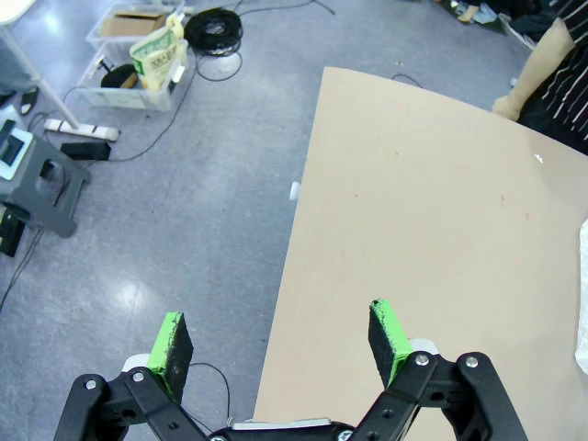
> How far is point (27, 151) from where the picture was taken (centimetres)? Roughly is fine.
It's about 102cm away.
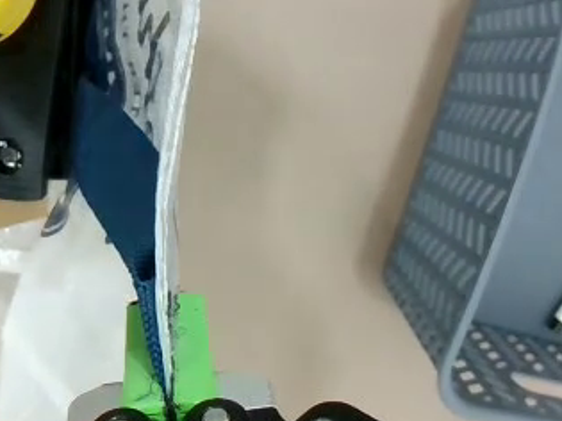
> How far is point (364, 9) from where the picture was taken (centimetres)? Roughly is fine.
It's about 35cm away.
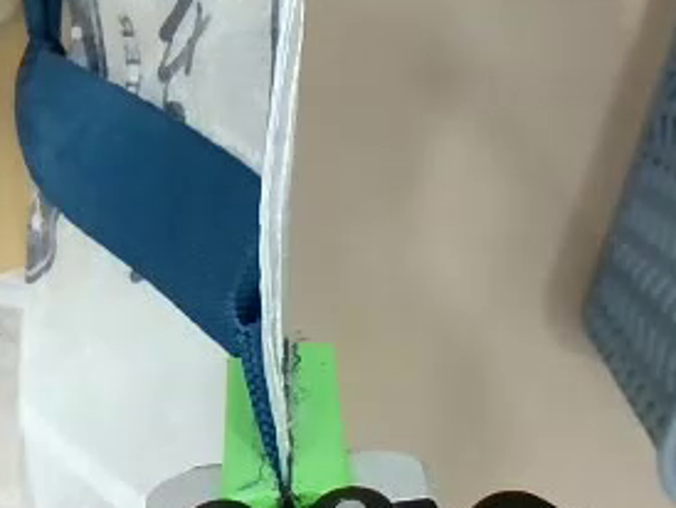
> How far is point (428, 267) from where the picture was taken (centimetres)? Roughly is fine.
It's about 37cm away.
